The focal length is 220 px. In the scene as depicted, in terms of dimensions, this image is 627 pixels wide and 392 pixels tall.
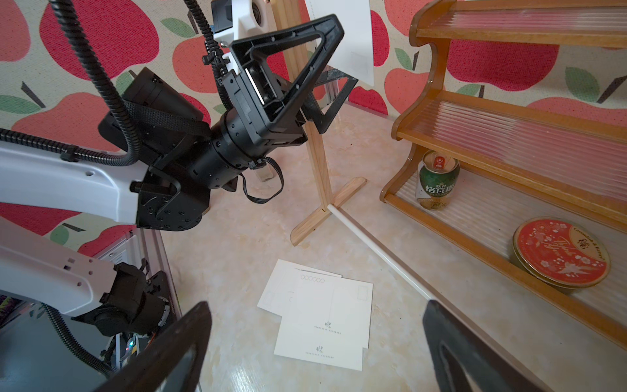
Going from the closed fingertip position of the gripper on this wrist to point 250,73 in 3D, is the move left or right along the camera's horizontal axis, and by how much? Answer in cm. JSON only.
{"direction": "left", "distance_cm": 5.3}

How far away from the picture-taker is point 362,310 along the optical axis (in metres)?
0.37

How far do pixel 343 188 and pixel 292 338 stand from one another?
1.022 feet

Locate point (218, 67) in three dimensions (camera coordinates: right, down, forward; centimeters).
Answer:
(-9.3, -11.0, 21.2)

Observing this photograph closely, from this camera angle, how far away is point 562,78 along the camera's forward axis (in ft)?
1.26

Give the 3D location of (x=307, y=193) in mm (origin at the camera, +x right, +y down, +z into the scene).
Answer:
(-18, 11, 573)

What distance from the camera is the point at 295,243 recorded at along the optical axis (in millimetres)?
484

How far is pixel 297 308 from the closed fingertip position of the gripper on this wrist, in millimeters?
343

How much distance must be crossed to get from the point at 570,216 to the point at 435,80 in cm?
32.0

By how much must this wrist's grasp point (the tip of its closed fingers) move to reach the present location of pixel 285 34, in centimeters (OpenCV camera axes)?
(-2.2, -15.7, 6.7)

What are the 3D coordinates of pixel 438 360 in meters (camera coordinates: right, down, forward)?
(0.047, 0.060, 0.083)

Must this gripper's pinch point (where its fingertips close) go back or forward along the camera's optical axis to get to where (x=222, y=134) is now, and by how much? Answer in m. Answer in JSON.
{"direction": "forward", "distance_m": 0.113}

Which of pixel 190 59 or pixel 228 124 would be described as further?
pixel 190 59

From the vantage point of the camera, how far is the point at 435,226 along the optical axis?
0.41 meters

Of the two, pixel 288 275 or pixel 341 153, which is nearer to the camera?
pixel 288 275

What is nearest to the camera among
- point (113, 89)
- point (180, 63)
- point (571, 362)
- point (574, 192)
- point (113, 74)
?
point (113, 89)

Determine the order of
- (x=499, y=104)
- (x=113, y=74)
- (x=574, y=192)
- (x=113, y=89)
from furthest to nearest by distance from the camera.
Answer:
(x=113, y=74)
(x=499, y=104)
(x=574, y=192)
(x=113, y=89)

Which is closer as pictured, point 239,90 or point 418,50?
point 239,90

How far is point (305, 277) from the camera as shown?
43.2 cm

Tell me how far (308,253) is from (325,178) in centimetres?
15.5

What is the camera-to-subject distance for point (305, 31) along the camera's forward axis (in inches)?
6.21

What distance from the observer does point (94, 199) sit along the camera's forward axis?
19.8 cm

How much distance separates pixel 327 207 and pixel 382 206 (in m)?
0.12

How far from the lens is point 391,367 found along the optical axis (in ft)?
1.04

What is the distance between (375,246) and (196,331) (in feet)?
1.22

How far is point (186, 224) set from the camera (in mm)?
233

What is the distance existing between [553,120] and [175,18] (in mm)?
751
